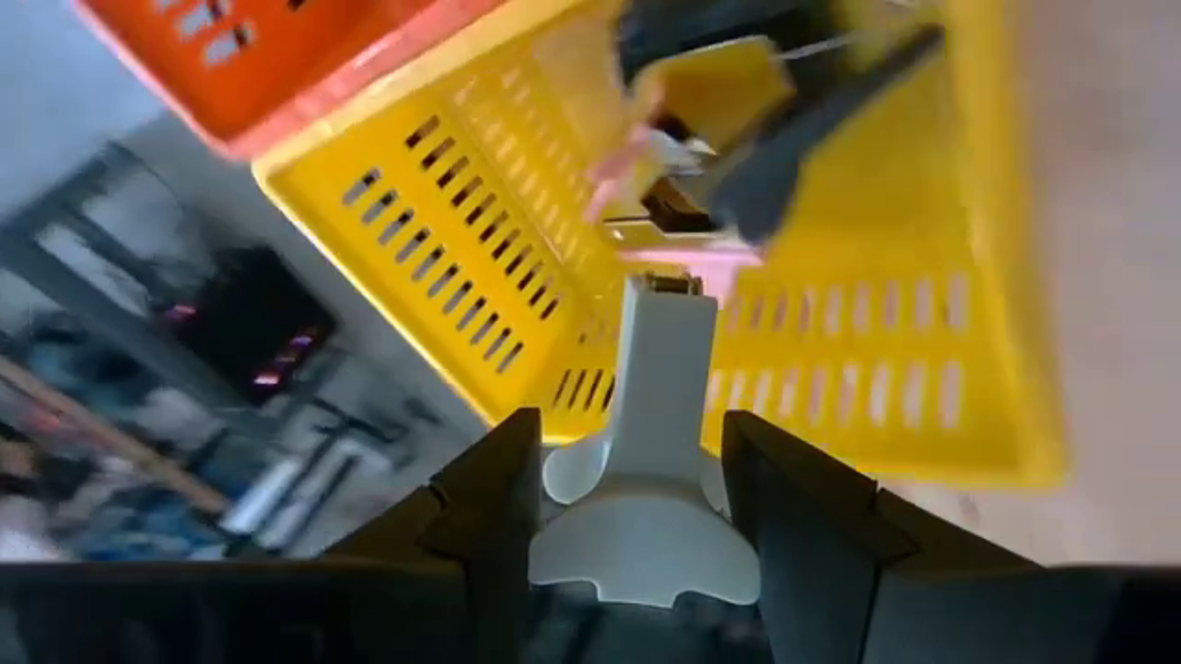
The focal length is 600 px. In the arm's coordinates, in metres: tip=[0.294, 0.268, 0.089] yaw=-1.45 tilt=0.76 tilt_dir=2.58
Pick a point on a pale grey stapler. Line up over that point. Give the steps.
Pale grey stapler: at (650, 460)
Going straight down, the gripper lands at: (797, 199)
Offset right in the picture: about 0.004 m
Offset up in the picture: about 0.016 m (measured parallel to the ground, though from here the point appears below the landing spot)
Picture right, in the arm's axes = (cos(yaw), sin(yaw)) = (cos(-1.45), sin(-1.45)) = (0.121, -0.993)
Picture up, in the arm's axes = (-sin(yaw), cos(yaw)) = (0.993, 0.121)
Move = offset right * picture right + offset up * picture up = 0.004 * (0.121, -0.993) + 0.016 * (0.993, 0.121) = (0.016, -0.002) m
New position = tip + move = (0.294, 0.268) + (0.016, -0.002) = (0.310, 0.266) m
Length of the move = sqrt(0.016^2 + (-0.002)^2) = 0.016 m
Lined up already (within 0.02 m)? 0.016 < 0.02, so yes
